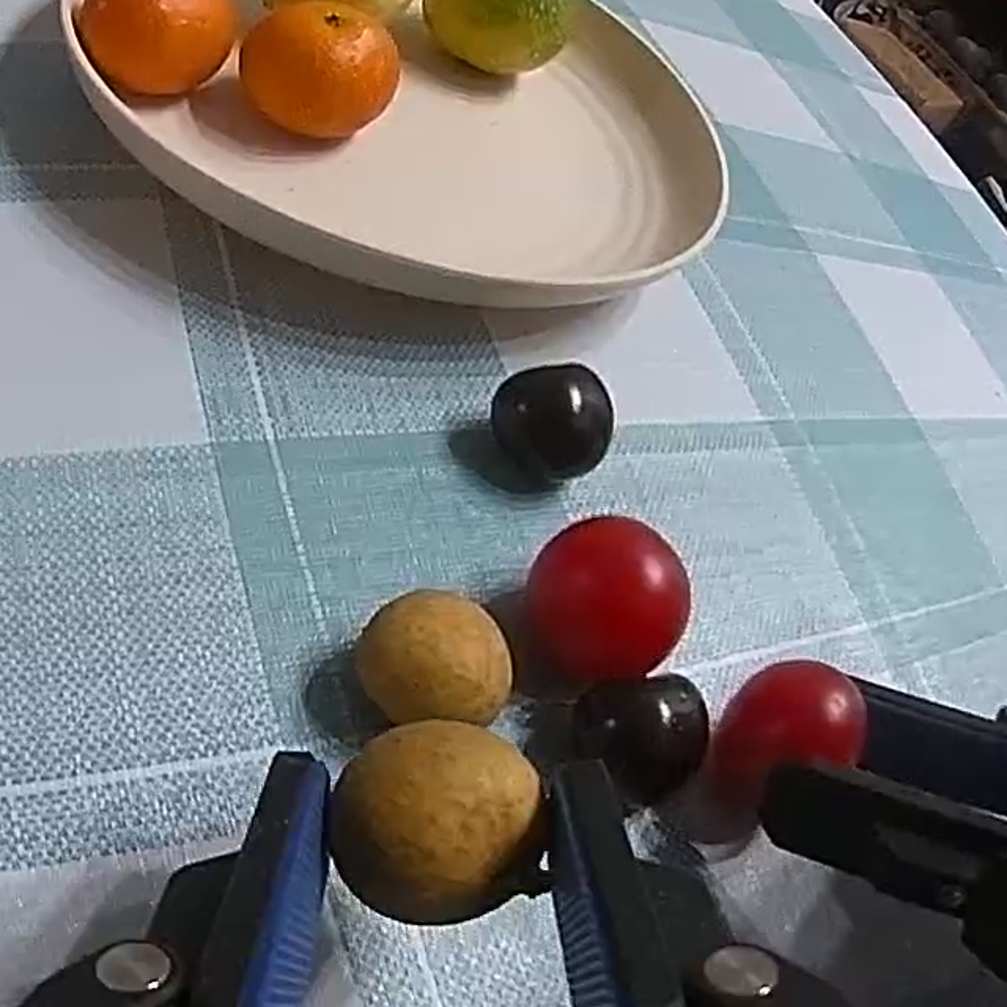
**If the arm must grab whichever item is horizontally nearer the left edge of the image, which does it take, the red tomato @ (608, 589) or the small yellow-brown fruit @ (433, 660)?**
the small yellow-brown fruit

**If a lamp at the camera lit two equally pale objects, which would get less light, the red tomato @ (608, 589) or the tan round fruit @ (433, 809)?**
the red tomato

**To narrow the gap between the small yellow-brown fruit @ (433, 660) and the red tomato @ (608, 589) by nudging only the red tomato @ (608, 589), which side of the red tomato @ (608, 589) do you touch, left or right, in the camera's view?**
right

